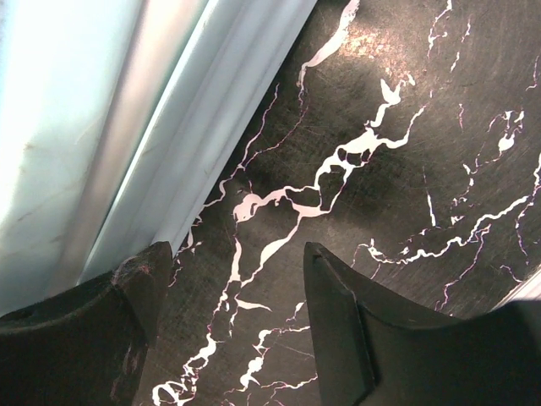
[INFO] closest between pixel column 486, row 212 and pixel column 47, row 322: Pixel column 47, row 322.
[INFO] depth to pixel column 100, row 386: 79 millimeters.
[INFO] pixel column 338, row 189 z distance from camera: 197 millimeters.
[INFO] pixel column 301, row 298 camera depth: 222 millimeters.
